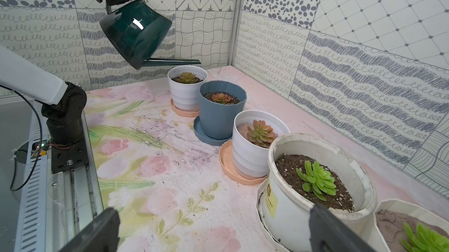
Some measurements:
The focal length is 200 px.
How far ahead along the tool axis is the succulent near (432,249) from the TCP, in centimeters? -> roughly 9.3 cm
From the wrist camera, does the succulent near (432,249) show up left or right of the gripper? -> right
